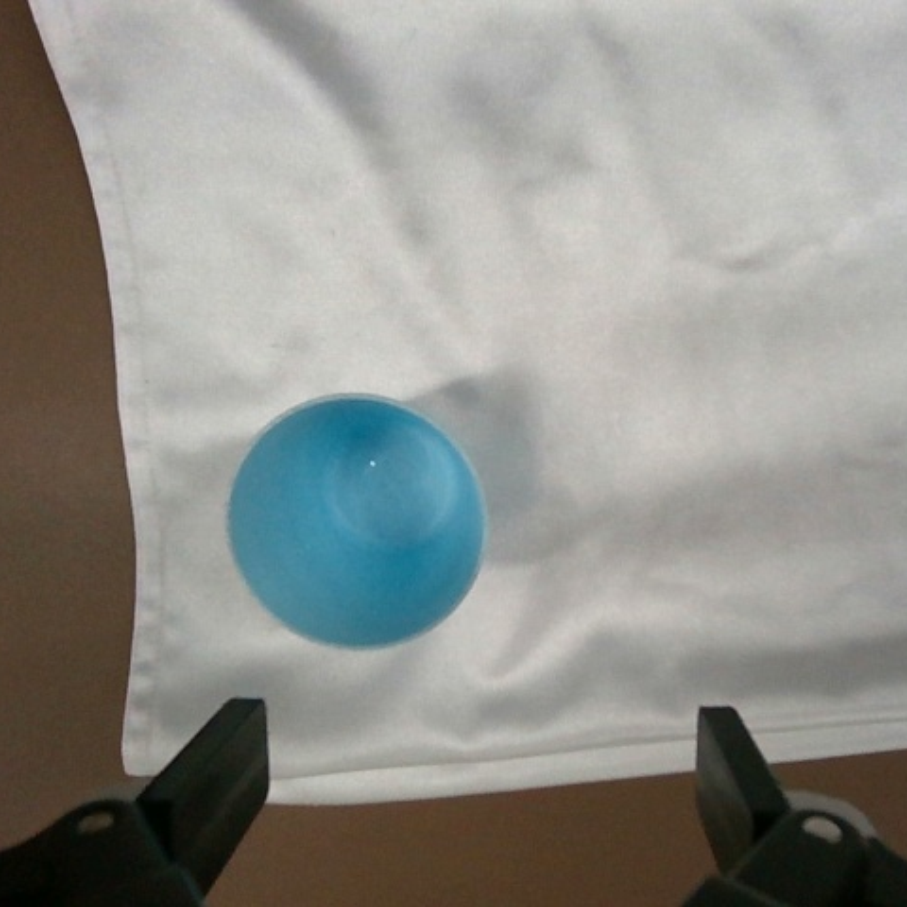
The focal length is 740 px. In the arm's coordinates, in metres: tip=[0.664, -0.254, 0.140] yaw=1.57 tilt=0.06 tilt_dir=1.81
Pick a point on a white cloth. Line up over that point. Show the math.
White cloth: at (747, 282)
Going straight down, the gripper lands at: (485, 591)
Error right in the image ≈ 0.107 m
Error up in the image ≈ 0.123 m
Image right, in the arm's axes = (cos(yaw), sin(yaw)) = (cos(1.57), sin(1.57)) = (0.001, 1.000)
Image up, in the arm's axes = (-sin(yaw), cos(yaw)) = (-1.000, 0.001)
Move = error right · image right + error up · image up = 0.107 · (0.001, 1.000) + 0.123 · (-1.000, 0.001) = (-0.123, 0.107) m
Target = tip + move = (0.664, -0.254) + (-0.123, 0.107) = (0.541, -0.147) m
Distance to move = √((-0.123)² + 0.107²) = 0.163 m
Lined up to begin with (within 0.02 m)? 0.163 ≥ 0.02, so no
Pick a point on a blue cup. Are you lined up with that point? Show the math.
Blue cup: at (310, 486)
Going straight down, the gripper lands at: (485, 591)
Error right in the image ≈ -0.053 m
Error up in the image ≈ 0.051 m
Image right, in the arm's axes = (cos(yaw), sin(yaw)) = (cos(1.57), sin(1.57)) = (0.001, 1.000)
Image up, in the arm's axes = (-sin(yaw), cos(yaw)) = (-1.000, 0.001)
Move = error right · image right + error up · image up = -0.053 · (0.001, 1.000) + 0.051 · (-1.000, 0.001) = (-0.051, -0.053) m
Target = tip + move = (0.664, -0.254) + (-0.051, -0.053) = (0.613, -0.307) m
Distance to move = √((-0.051)² + (-0.053)²) = 0.074 m
Lined up (within 0.02 m)? 0.074 ≥ 0.02, so no
